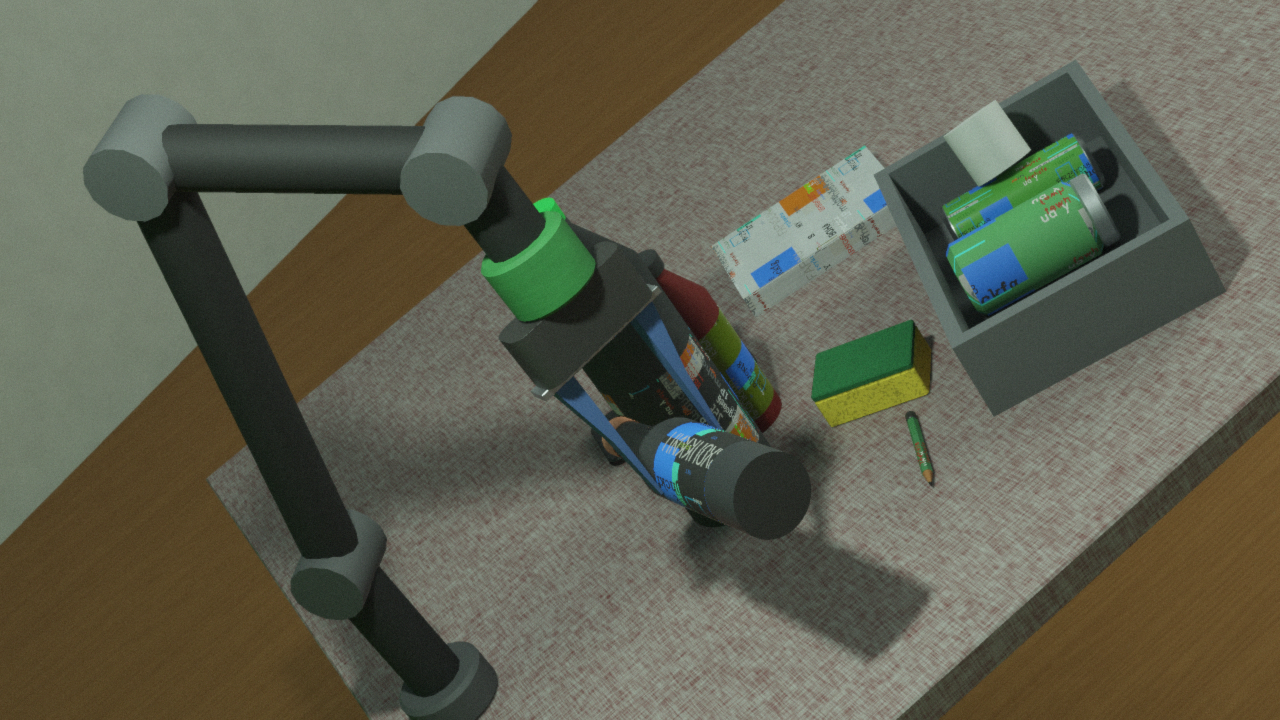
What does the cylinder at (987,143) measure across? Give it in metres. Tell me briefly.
Approximately 0.05m.
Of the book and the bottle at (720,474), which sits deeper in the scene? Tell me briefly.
The book, I'd say.
